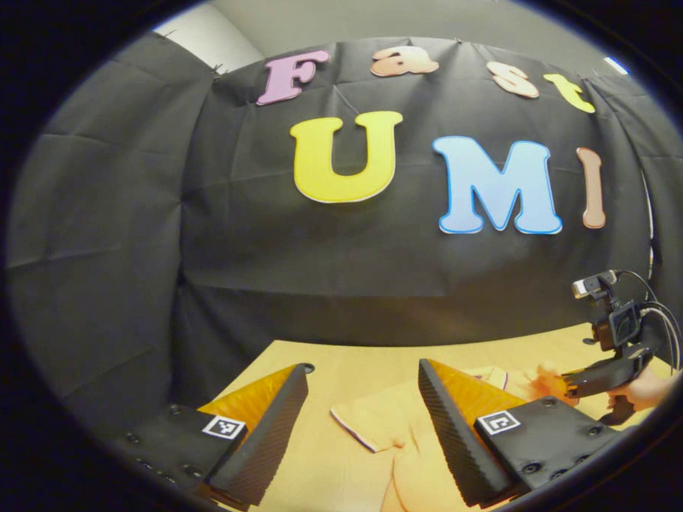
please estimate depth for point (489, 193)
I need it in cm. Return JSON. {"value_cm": 57.2}
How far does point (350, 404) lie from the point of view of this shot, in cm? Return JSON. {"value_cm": 39.9}
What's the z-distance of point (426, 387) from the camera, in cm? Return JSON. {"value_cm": 11.1}
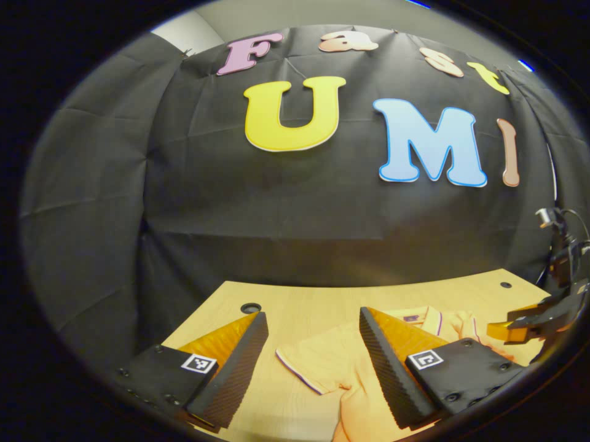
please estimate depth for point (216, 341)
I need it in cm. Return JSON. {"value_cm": 9.0}
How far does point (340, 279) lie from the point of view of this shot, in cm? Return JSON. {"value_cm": 58.3}
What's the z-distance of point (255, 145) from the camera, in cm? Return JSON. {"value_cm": 59.8}
